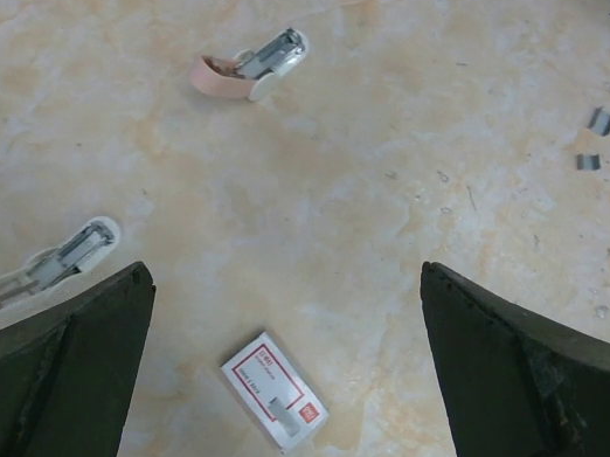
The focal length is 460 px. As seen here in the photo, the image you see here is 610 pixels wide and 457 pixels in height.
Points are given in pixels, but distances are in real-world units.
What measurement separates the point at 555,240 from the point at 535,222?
0.019 metres

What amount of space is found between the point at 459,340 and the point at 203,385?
0.229 meters

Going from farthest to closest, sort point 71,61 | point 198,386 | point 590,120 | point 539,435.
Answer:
point 590,120 > point 71,61 > point 198,386 > point 539,435

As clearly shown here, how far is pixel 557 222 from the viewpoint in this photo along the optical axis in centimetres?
33.9

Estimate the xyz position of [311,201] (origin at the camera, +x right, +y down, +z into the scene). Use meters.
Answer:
(0.004, -0.019, 0.328)

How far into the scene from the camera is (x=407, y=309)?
32.2cm

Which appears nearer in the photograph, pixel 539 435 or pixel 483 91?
pixel 539 435

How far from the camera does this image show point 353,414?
310 mm

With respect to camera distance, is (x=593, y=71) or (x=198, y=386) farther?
(x=593, y=71)

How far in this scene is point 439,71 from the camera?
0.350m

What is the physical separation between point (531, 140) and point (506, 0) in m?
0.117

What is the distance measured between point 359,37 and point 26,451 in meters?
0.341

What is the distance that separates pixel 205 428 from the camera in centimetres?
30.2

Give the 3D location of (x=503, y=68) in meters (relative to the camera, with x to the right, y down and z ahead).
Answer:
(0.152, -0.123, 0.354)

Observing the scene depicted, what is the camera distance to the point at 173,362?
306 mm

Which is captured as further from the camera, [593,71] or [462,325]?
[593,71]

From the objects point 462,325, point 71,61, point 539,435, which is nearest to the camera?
point 539,435

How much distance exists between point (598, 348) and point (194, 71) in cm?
24.7

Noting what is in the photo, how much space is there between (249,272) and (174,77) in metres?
0.156

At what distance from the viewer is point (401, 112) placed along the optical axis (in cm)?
34.3

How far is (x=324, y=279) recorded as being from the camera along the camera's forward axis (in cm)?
32.1

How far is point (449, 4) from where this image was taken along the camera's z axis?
35.8cm

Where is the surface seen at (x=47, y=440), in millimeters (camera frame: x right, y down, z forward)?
(-49, 40, 84)
